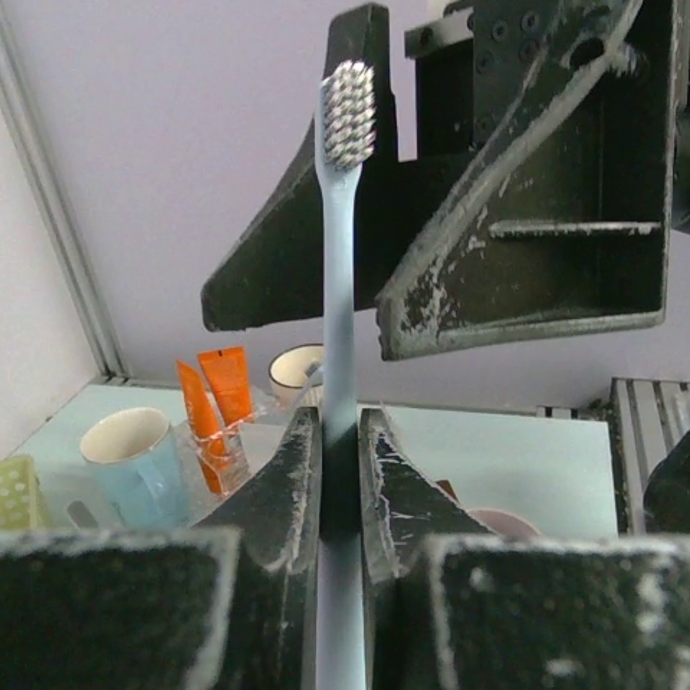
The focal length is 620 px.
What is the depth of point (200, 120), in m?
0.73
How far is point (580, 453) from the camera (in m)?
0.66
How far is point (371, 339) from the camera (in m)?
0.82
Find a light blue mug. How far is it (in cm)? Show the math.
Pixel: (145, 480)
Edge pixels: (97, 480), (178, 462)
Size in pixels = √((178 - 97)² + (480 - 462)²) = 83 px
Real size ≈ 7.3 cm
Depth = focal length × real size / size in pixels = 620 × 7.3 / 83 = 54.5 cm
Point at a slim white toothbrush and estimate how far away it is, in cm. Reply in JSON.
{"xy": [344, 135], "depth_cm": 13.0}
